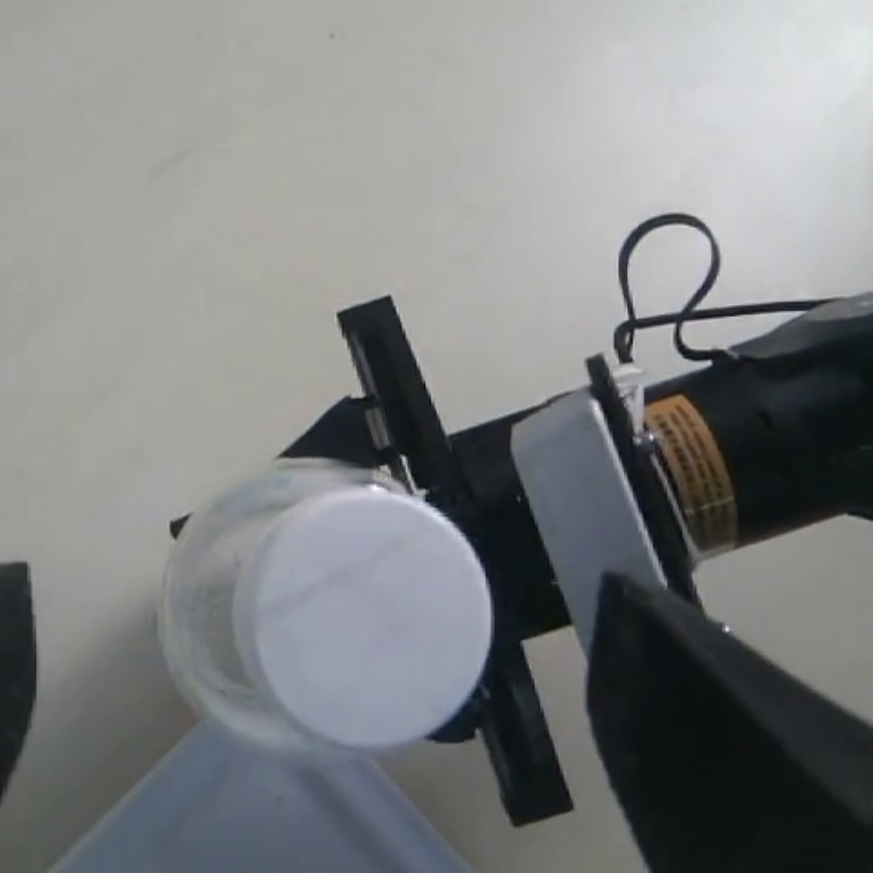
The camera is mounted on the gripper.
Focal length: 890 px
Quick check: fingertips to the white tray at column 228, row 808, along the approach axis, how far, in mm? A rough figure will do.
159 millimetres.

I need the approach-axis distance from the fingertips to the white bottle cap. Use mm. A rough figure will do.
13 millimetres.

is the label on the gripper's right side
Yes.

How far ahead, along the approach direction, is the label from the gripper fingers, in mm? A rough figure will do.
123 millimetres.

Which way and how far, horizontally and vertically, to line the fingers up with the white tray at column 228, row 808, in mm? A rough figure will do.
Left 34 millimetres and down 189 millimetres.

